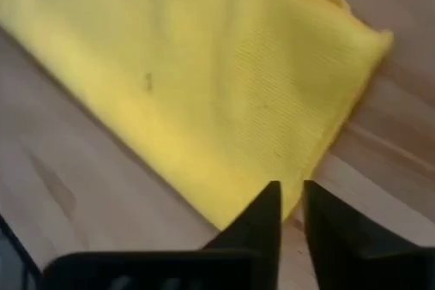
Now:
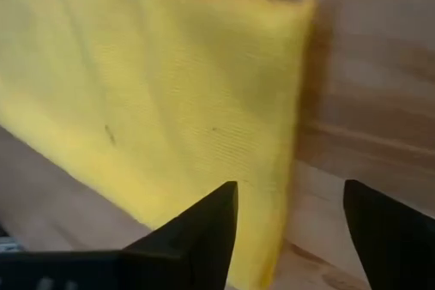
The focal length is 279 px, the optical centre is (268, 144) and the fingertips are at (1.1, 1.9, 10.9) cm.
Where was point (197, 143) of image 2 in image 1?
[240, 113]
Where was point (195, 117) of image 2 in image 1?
[250, 92]
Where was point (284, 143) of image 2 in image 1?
[328, 134]
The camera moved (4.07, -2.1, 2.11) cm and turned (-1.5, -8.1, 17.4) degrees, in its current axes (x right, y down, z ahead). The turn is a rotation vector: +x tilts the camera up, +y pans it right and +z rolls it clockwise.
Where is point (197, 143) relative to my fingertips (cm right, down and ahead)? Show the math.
Match in image 1: (240, 113)
Lens distortion: small
With the camera's turn undone = (240, 113) rotated by (1.5, 8.1, -17.4) degrees = (270, 110)
Shift in x = 270 - 197 = 73 px
Pixels from centre = 270 - 268 = 2 px
Depth = (focal length * move right - pixels from centre * move ahead) / shift = (279 * 4.07 - 2 * 2.11) / 73 = (1135.53 - 4.22) / 73 = 1131.31 / 73 = 15.5 cm
Right of the camera = (x - centre x) * depth / focal length = (197 - 268) * 15.5 / 279 = -3.9 cm
Down from the camera = (y - centre y) * depth / focal length = (143 - 144) * 15.5 / 279 = -0.1 cm
From the fingertips = (right, down, depth) - fingertips = (-3.9, -0.1, 15.5) - (1.1, 1.9, 10.9) = (-5.0, -2.0, 4.6) cm
Between the fingers? no
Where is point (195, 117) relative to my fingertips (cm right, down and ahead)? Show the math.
Match in image 1: (250, 92)
Lens distortion: small
With the camera's turn undone = (250, 92) rotated by (1.5, 8.1, -17.4) degrees = (273, 87)
Shift in x = 273 - 195 = 78 px
Pixels from centre = 273 - 268 = 5 px
Depth = (focal length * move right - pixels from centre * move ahead) / shift = (279 * 4.07 - 5 * 2.11) / 78 = (1135.53 - 10.55) / 78 = 1124.98 / 78 = 14.4 cm
Right of the camera = (x - centre x) * depth / focal length = (195 - 268) * 14.4 / 279 = -3.8 cm
Down from the camera = (y - centre y) * depth / focal length = (117 - 144) * 14.4 / 279 = -1.4 cm
From the fingertips = (right, down, depth) - fingertips = (-3.8, -1.4, 14.4) - (1.1, 1.9, 10.9) = (-4.9, -3.3, 3.5) cm
Between the fingers? no
